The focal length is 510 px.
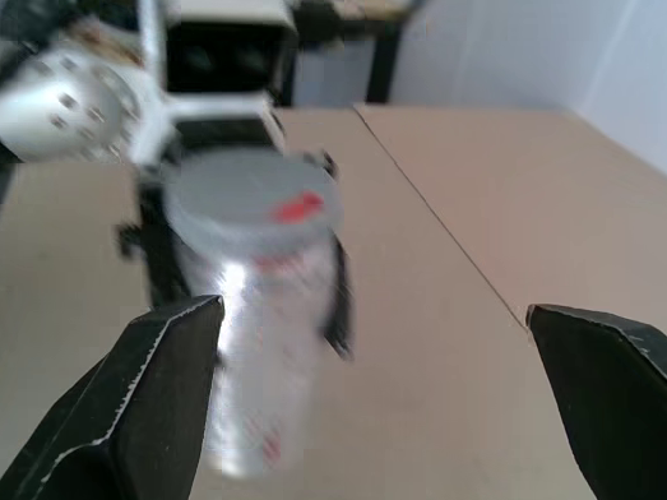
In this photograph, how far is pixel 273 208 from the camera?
0.454 ft

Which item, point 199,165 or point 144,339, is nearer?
point 144,339

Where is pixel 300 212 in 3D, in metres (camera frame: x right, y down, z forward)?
(-0.009, -0.010, 0.139)

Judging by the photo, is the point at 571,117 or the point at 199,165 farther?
the point at 571,117

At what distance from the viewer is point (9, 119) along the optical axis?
0.759 feet

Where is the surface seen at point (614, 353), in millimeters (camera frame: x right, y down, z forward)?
(42, 16, 75)

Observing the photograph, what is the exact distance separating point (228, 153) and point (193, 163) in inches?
0.50

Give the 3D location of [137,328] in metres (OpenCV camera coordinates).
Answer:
(-0.029, 0.012, 0.075)

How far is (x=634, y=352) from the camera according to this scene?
0.071 meters

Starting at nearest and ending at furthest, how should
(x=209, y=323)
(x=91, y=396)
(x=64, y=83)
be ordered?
(x=91, y=396), (x=209, y=323), (x=64, y=83)

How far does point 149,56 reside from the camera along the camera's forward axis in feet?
0.600

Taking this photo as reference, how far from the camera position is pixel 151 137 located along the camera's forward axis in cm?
18.7

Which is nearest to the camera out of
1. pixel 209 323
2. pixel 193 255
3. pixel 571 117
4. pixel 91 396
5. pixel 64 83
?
pixel 91 396

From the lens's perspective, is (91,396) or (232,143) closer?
(91,396)

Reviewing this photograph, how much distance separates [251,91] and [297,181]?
0.049m

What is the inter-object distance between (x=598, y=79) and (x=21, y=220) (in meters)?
0.834

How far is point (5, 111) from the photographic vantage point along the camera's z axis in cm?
23.0

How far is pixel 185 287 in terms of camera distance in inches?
5.83

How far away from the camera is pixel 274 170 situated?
155 millimetres

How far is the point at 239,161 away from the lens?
15.6 centimetres

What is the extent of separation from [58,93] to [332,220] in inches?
6.29

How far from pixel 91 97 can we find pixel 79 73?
1.1cm
